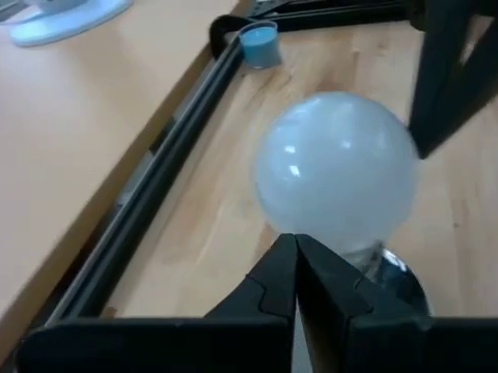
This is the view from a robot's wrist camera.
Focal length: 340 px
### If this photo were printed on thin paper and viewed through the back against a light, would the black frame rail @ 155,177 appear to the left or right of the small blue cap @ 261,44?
Right

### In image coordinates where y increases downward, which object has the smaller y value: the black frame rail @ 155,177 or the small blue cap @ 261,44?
The small blue cap

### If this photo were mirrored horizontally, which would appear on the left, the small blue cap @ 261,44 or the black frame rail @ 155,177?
The small blue cap

